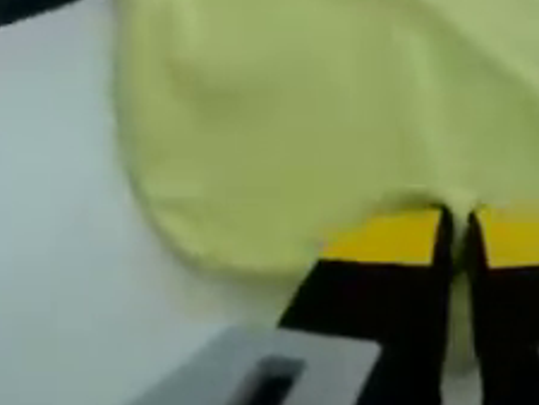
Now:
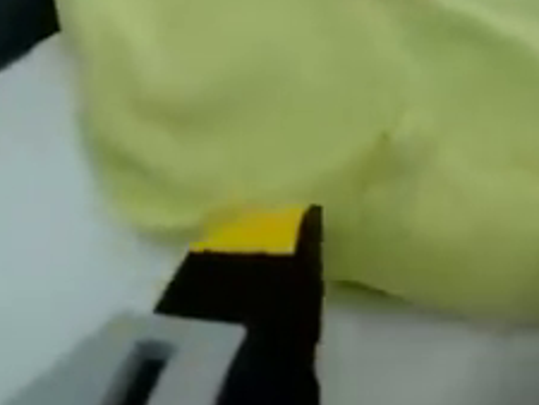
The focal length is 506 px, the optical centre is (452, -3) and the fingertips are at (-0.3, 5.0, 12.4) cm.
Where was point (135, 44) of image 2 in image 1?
[181, 19]
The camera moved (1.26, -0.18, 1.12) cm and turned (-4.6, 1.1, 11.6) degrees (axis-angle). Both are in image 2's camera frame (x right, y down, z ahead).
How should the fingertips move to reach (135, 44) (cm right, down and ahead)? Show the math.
Same point in image 1: (181, 19)
Lens distortion: too large to triangulate
Depth by eye ≈ 14.1 cm
Right of the camera ≈ -10.4 cm
Down from the camera ≈ 1.5 cm
Offset = (right, down, depth) - fingertips = (-10.4, 1.5, 14.1) - (-0.3, 5.0, 12.4) = (-10.1, -3.5, 1.7) cm
If I closed now, would that point be between the fingertips? no
